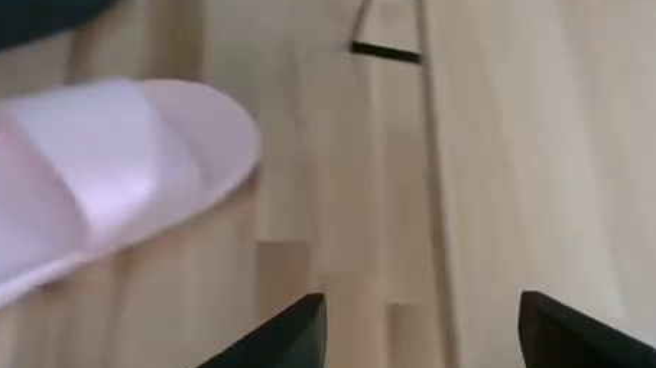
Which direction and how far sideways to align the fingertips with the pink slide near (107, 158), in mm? left 161
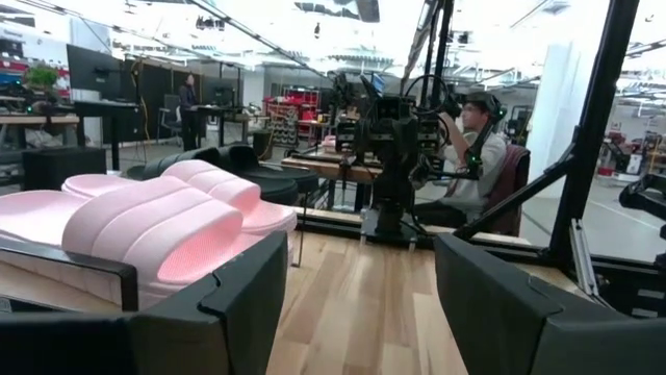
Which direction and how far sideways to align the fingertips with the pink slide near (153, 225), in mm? left 127
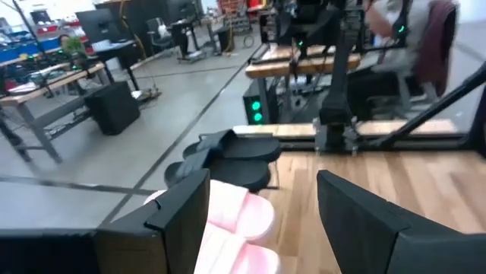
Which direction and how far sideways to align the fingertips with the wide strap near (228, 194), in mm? left 38
